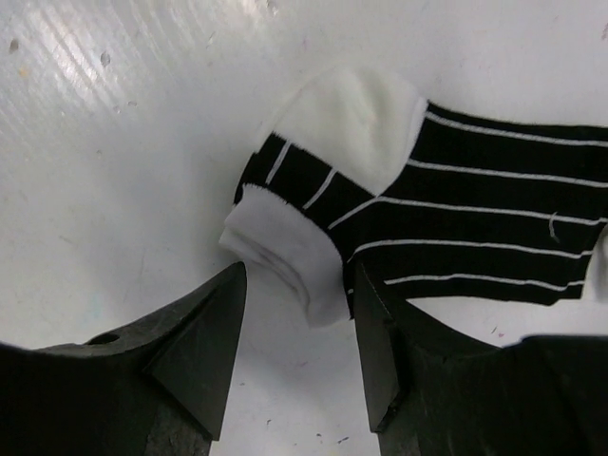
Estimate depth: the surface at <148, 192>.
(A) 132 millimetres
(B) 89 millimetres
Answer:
(A)
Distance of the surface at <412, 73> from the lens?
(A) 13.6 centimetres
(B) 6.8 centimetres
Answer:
(A)
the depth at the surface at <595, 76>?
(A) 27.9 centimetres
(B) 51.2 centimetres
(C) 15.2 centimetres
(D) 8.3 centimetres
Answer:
(C)
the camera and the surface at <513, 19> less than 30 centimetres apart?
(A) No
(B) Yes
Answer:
(B)
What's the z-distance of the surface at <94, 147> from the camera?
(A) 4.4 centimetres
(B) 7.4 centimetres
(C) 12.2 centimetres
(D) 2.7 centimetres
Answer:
(C)
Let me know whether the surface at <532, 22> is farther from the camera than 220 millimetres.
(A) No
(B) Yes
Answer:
(A)
